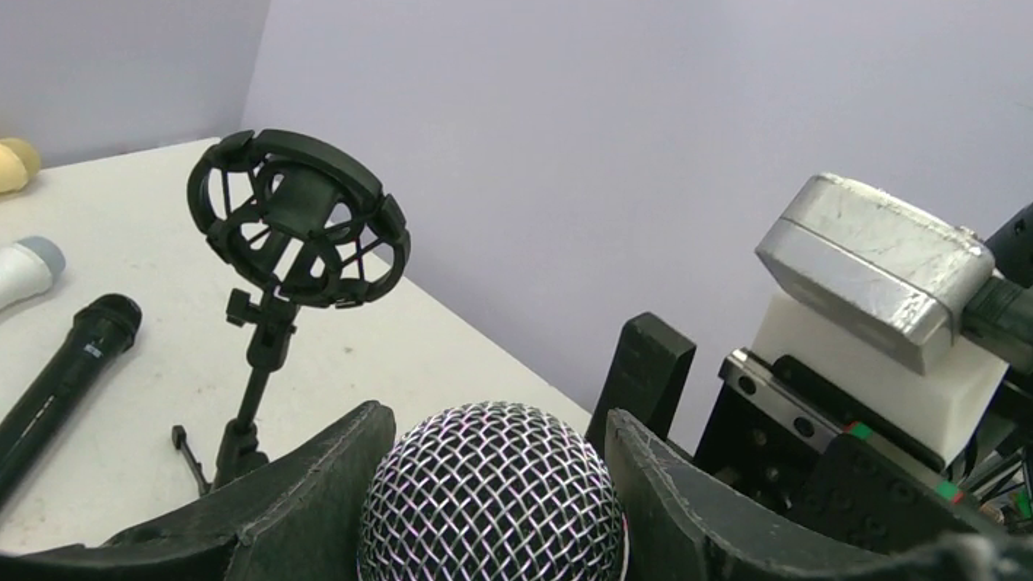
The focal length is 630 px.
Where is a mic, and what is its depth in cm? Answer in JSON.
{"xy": [494, 546], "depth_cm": 9.8}
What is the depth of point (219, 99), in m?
0.864
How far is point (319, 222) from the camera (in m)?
0.260
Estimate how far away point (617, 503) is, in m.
0.116
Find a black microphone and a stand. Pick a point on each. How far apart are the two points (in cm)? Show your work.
Black microphone: at (99, 338), depth ~ 52.6 cm
Stand: at (271, 313), depth ~ 31.9 cm
Offset across the image ~ 22.8 cm
Depth offset = 52.6 - 31.9 = 20.7 cm
Distance = sqrt(offset across the image**2 + depth offset**2) = sqrt(22.8**2 + 20.7**2) = 30.8 cm
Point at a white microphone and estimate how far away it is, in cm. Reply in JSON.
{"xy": [19, 274], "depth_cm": 53.8}
